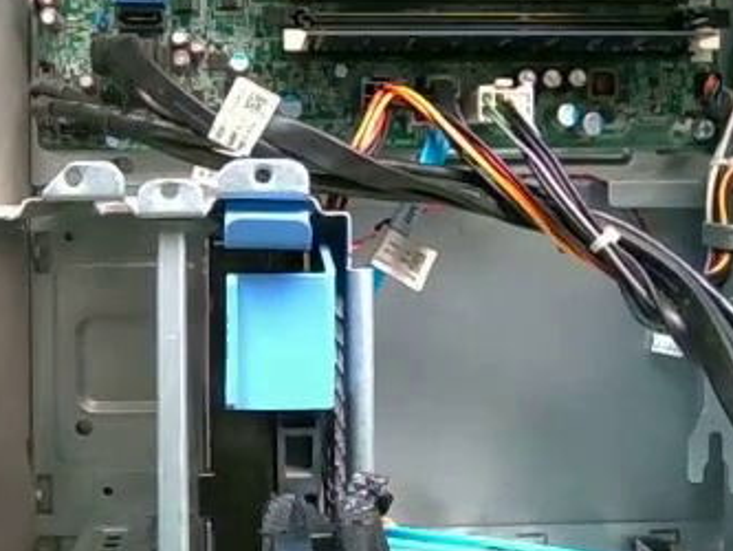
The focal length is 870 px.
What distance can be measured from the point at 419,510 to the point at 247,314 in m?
0.199

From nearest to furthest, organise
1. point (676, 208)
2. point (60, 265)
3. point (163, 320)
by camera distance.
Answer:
point (163, 320) → point (60, 265) → point (676, 208)

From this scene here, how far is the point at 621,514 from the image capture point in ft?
1.165

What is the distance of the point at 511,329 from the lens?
1.120 ft

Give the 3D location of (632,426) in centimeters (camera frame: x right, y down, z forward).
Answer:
(10.0, 5.7, 35.2)

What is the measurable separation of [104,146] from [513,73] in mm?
146

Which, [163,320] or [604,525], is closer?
[163,320]

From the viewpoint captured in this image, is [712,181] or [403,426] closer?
[712,181]

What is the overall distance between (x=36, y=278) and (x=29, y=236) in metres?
0.016

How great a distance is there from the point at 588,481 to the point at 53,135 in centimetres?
23.7

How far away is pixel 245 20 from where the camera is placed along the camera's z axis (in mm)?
298

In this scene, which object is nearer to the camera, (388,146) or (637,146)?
(388,146)

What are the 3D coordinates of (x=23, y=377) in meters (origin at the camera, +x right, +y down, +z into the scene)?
(-0.120, 0.036, 0.296)

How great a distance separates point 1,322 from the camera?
0.268 m

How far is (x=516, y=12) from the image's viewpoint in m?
0.304

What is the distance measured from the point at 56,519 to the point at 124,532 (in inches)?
1.09

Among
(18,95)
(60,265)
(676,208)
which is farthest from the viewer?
(676,208)

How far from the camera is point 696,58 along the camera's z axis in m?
0.323

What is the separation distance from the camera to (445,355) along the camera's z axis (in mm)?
338

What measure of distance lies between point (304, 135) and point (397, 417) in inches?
5.45

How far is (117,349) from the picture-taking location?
1.034 ft

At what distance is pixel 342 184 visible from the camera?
0.826 ft

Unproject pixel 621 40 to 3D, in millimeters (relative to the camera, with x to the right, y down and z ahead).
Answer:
(85, -79, 298)
